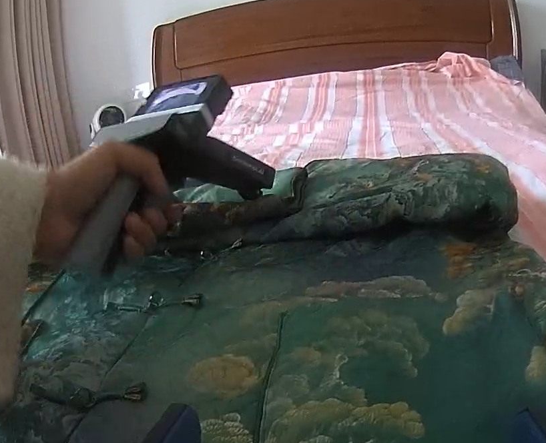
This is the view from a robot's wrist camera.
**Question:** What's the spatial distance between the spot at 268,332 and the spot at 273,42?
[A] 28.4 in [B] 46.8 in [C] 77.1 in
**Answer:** [C] 77.1 in

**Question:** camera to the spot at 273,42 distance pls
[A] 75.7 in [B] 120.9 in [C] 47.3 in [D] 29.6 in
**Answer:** [A] 75.7 in

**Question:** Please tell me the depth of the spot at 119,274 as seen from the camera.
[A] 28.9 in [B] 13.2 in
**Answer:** [B] 13.2 in

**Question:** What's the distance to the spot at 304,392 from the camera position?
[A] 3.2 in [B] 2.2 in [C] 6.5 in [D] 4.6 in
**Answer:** [C] 6.5 in

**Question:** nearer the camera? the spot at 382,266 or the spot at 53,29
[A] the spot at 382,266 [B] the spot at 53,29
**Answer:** [A] the spot at 382,266

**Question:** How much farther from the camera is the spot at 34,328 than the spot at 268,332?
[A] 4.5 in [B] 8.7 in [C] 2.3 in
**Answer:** [C] 2.3 in

